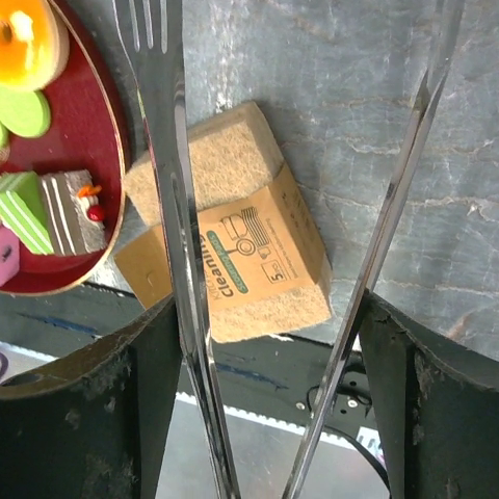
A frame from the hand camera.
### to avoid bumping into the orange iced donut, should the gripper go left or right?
Right.

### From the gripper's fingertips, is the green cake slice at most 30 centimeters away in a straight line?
Yes.

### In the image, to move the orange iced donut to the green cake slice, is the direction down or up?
Down.

